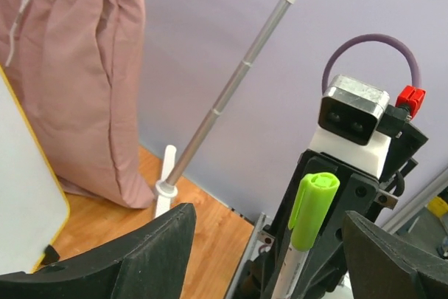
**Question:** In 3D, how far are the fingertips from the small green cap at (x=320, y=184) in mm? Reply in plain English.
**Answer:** Straight-line range from the fingertips to the small green cap at (x=320, y=184): 36 mm.

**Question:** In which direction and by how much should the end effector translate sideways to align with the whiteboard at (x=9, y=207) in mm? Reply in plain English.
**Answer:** Centering the tool tip on the whiteboard at (x=9, y=207) calls for a sideways translation of 340 mm left.

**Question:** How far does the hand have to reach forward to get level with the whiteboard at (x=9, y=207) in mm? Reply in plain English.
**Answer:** The along-axis distance from the fingertips to the whiteboard at (x=9, y=207) works out to 140 mm.

